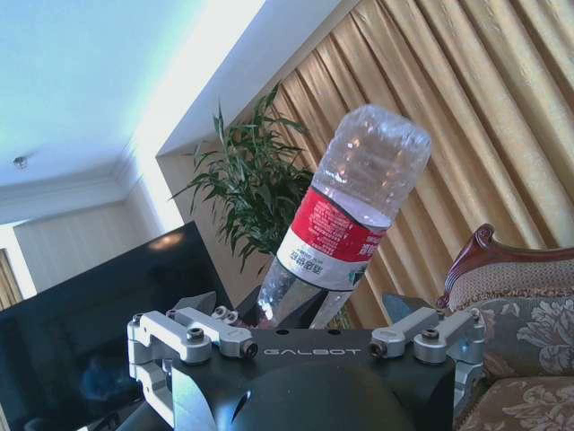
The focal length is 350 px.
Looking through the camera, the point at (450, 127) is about 197 cm away.
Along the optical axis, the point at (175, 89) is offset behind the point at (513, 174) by 46 cm.
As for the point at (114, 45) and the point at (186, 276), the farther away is the point at (186, 276).
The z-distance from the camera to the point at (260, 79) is 239 cm.
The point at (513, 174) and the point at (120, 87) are 232 cm apart.
